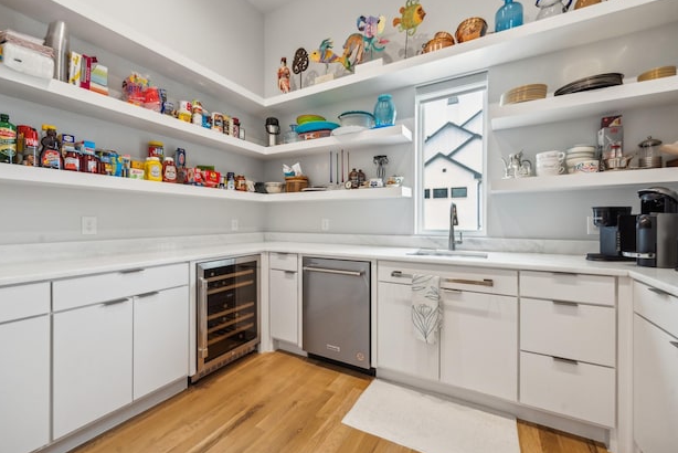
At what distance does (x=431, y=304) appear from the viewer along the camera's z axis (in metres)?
1.80

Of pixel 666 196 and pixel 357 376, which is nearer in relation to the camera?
pixel 666 196

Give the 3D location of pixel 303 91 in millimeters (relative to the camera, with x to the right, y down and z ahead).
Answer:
(-326, -1235, 2655)

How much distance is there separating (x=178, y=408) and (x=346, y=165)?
2235mm

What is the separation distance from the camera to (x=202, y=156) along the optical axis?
8.77 feet

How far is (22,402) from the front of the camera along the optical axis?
4.19 feet

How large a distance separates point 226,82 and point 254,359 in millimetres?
2338

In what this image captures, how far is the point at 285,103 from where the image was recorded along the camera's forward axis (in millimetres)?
2831

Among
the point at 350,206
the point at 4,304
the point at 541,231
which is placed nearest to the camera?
the point at 4,304

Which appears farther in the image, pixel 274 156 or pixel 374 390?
pixel 274 156

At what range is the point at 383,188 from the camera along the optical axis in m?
2.37

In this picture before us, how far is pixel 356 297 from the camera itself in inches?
83.1

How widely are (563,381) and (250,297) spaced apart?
2.11m

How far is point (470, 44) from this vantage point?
1.92 m

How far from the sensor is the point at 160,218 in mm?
2352

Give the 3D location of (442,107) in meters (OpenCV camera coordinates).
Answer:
(0.89, -1.03, 2.50)

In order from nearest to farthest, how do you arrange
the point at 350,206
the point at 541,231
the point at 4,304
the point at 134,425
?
the point at 4,304, the point at 134,425, the point at 541,231, the point at 350,206

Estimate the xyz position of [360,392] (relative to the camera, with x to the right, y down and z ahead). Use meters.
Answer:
(0.14, 1.10, 1.95)

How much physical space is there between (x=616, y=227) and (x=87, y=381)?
288cm

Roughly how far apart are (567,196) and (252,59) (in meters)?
3.24

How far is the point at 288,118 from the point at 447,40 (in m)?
1.72

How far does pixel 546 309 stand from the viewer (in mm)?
1536

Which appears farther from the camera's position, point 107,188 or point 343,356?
point 343,356
